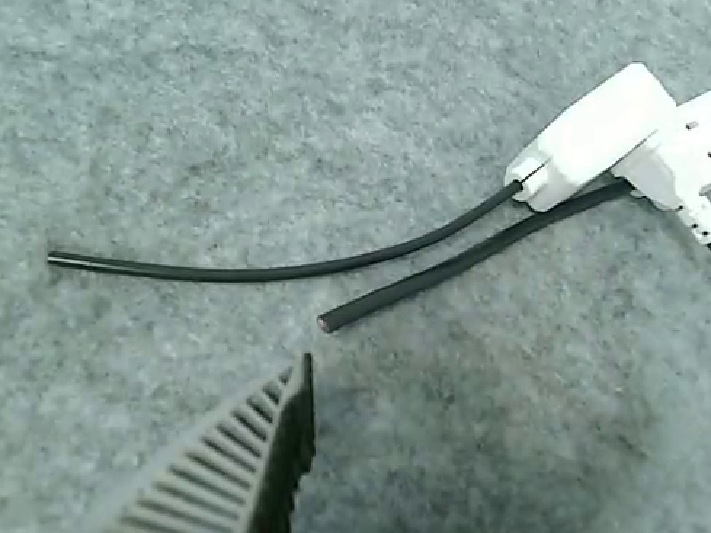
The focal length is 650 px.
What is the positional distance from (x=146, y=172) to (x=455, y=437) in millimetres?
108

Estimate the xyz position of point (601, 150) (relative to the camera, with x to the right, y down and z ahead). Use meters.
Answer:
(0.072, -0.034, 0.189)

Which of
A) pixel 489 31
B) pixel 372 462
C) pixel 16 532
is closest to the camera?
pixel 16 532

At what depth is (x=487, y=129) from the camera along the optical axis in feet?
0.725

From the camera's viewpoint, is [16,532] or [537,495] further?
[537,495]

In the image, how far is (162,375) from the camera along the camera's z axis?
155 mm

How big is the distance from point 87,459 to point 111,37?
120 millimetres

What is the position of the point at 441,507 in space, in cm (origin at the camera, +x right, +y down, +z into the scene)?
(2.1, 5.9, 16.1)

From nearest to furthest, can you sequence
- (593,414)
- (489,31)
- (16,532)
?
(16,532) < (593,414) < (489,31)

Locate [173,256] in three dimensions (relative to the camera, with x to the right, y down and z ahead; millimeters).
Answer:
(-46, -3, 169)

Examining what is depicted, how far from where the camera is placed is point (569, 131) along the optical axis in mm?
188

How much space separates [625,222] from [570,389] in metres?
0.069

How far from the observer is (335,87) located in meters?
0.209

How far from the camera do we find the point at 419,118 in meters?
0.214

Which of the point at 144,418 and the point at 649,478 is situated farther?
the point at 649,478

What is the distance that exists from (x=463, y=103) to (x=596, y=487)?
12.8cm

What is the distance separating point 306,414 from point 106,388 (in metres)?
0.060

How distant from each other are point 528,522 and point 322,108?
0.434 feet

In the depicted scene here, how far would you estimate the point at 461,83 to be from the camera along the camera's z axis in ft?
0.744

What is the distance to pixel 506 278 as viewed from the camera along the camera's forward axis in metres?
0.196

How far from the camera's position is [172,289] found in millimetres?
165

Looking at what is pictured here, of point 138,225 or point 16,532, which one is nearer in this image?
point 16,532

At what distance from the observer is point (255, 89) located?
7.86 inches
